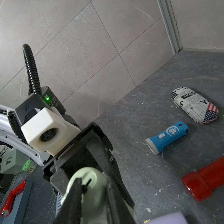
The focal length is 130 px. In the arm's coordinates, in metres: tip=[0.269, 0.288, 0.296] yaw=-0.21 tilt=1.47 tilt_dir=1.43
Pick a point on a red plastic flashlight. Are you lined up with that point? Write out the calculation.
Red plastic flashlight: at (217, 174)
Where the gripper would land if it went straight down: (96, 183)
Offset right in the image: about 0.122 m
Offset up in the image: about 0.093 m
Image right, in the arm's axes = (cos(yaw), sin(yaw)) = (cos(-0.21), sin(-0.21)) = (0.978, -0.208)
Image up, in the arm's axes = (-sin(yaw), cos(yaw)) = (0.208, 0.978)
Move = offset right * image right + offset up * image up = 0.122 * (0.978, -0.208) + 0.093 * (0.208, 0.978) = (0.139, 0.066) m
Target = tip + move = (0.269, 0.288) + (0.139, 0.066) = (0.408, 0.354) m
Length of the move = sqrt(0.139^2 + 0.066^2) = 0.154 m
Lined up (within 0.02 m)? 0.154 >= 0.02, so no
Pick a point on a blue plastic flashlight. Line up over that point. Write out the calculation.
Blue plastic flashlight: at (167, 135)
Where the gripper would land if it went straight down: (96, 183)
Offset right in the image: about 0.080 m
Offset up in the image: about 0.213 m
Image right, in the arm's axes = (cos(yaw), sin(yaw)) = (cos(-0.21), sin(-0.21)) = (0.978, -0.208)
Image up, in the arm's axes = (-sin(yaw), cos(yaw)) = (0.208, 0.978)
Move = offset right * image right + offset up * image up = 0.080 * (0.978, -0.208) + 0.213 * (0.208, 0.978) = (0.123, 0.192) m
Target = tip + move = (0.269, 0.288) + (0.123, 0.192) = (0.392, 0.480) m
Length of the move = sqrt(0.123^2 + 0.192^2) = 0.228 m
Lined up before the move (within 0.02 m)? 0.228 >= 0.02, so no
